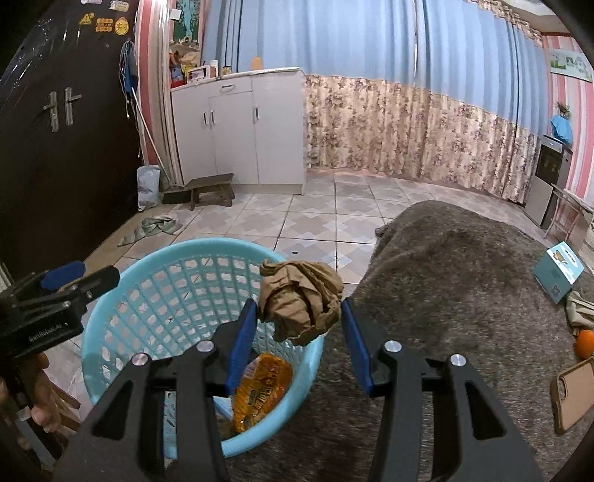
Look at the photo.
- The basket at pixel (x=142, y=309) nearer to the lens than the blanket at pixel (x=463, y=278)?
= no
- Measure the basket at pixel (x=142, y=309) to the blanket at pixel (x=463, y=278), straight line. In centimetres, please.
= 40.5
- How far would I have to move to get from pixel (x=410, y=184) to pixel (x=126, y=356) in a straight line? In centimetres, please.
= 231.4
